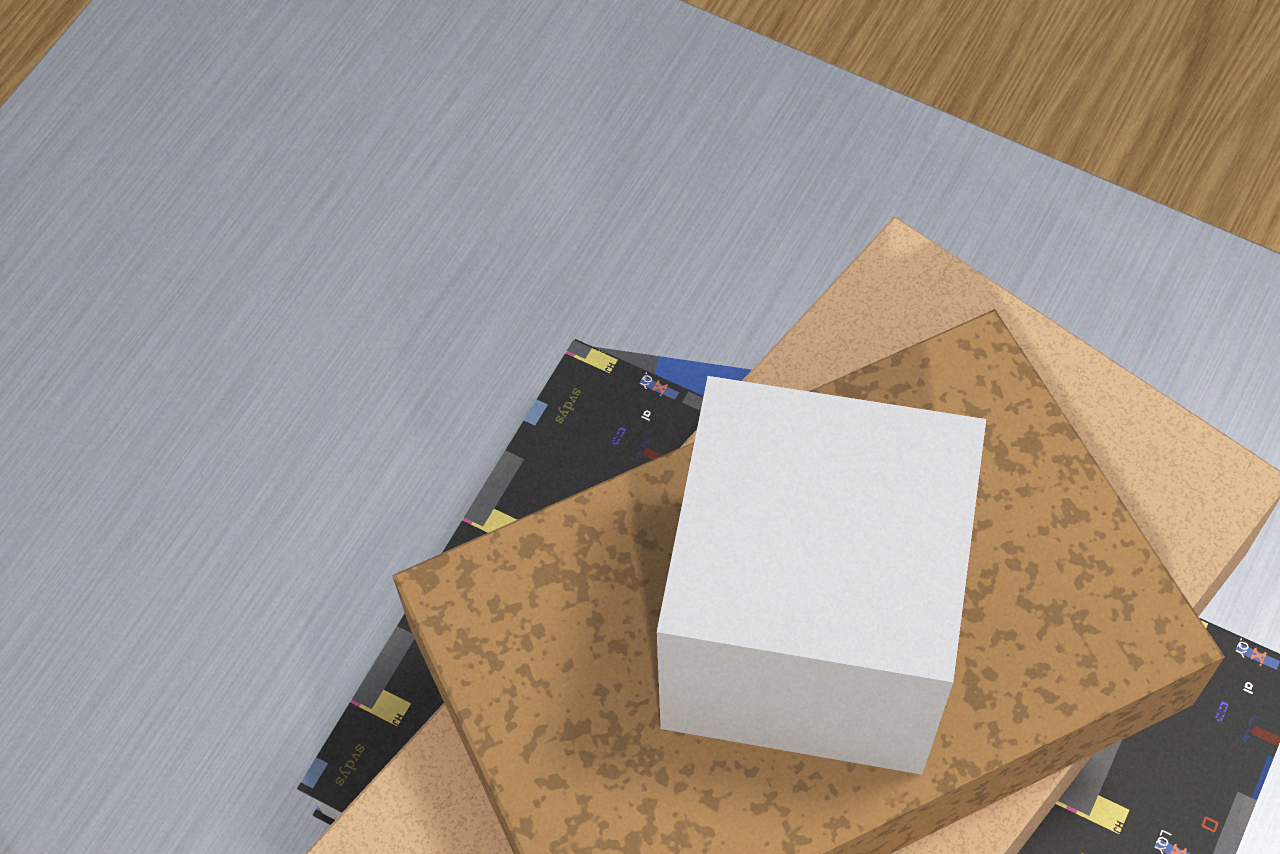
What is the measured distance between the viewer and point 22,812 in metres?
0.509

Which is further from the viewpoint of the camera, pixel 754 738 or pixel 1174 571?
pixel 1174 571

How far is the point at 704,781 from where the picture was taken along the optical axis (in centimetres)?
39.4

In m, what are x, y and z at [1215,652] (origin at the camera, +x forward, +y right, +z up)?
(0.404, 0.116, -0.046)

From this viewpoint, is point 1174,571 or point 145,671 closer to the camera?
point 1174,571

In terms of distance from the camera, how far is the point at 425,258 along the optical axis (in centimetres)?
58.2

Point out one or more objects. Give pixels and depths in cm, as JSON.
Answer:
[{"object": "block", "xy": [818, 574], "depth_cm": 35.7}]

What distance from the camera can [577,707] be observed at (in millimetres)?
401

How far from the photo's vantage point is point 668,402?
0.518 m

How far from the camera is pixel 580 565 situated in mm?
416

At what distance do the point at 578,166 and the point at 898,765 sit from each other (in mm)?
260

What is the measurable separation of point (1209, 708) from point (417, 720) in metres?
0.189

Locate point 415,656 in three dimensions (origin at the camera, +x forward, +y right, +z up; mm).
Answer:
(488, -55, -56)

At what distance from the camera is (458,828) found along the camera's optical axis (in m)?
0.422

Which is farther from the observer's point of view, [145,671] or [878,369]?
[145,671]

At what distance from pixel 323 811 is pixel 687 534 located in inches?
6.78

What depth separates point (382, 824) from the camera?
42.2 centimetres
